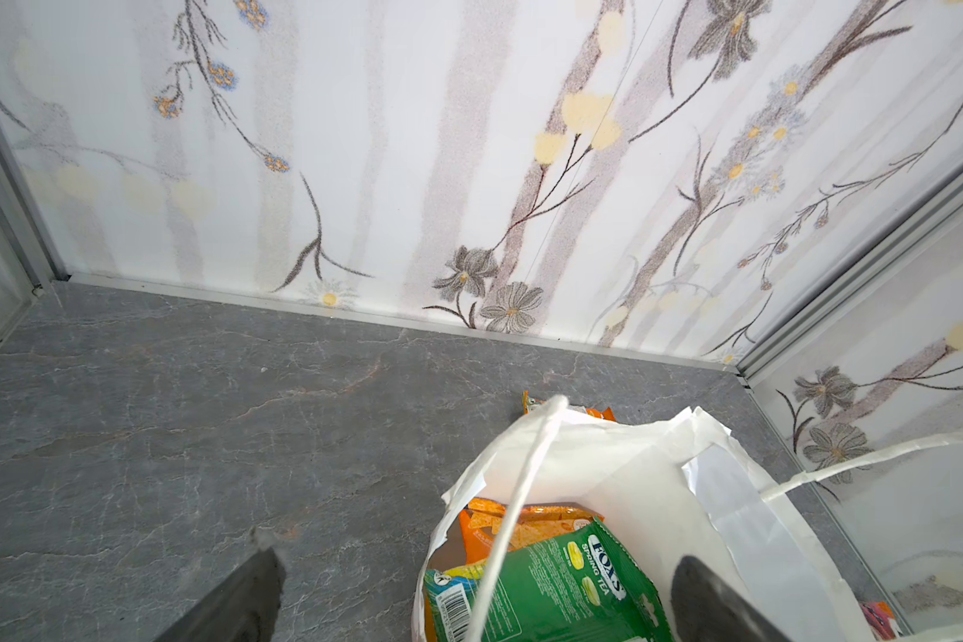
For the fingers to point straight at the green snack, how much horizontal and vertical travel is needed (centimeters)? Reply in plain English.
The move is 6.5 centimeters to the right and 16.6 centimeters down.
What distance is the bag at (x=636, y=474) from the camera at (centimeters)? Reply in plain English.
The camera is 28.8 centimeters from the bag at (x=636, y=474).
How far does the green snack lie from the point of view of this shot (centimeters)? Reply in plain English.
That's 24.1 centimeters.
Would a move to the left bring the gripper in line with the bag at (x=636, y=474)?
no
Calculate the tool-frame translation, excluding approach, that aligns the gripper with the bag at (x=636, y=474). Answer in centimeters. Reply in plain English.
To center the bag at (x=636, y=474) on the tool axis, the gripper moves 12.1 centimeters to the right and 11.9 centimeters down.
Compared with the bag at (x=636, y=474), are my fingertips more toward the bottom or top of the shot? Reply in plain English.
The fingertips are nearer the bottom of the shot than the bag at (x=636, y=474).
